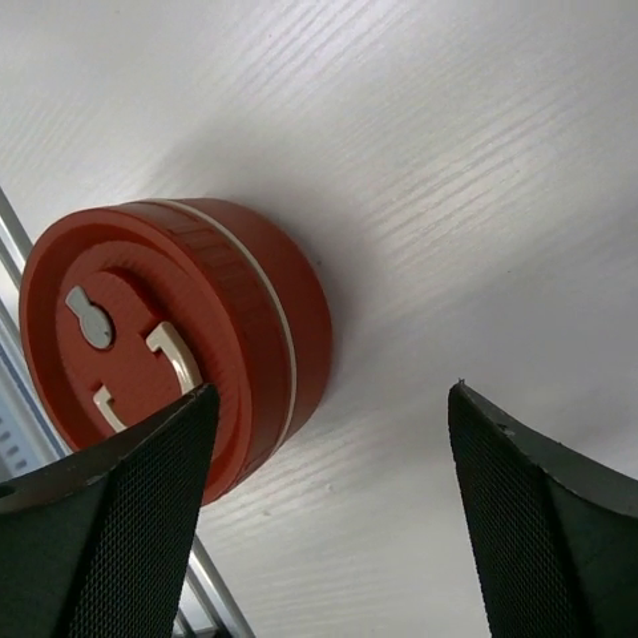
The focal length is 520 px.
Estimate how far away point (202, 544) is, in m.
0.293
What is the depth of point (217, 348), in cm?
17.0
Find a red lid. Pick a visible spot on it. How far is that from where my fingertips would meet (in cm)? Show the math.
Where the fingertips would meet: at (329, 394), depth ≈ 14.9 cm
Red lid: at (152, 299), depth ≈ 17.7 cm
Forward = object depth − fingertip depth = 17.7 − 14.9 = 2.8 cm
Right of the fingertips ≈ -6.1 cm
Down from the fingertips ≈ -2.8 cm
Straight-line distance = √(forward² + right² + down²) = √(2.8² + (-6.1)² + (-2.8)²) = 7.3 cm
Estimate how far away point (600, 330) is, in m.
0.172
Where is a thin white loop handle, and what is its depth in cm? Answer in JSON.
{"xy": [164, 339], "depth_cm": 17.5}
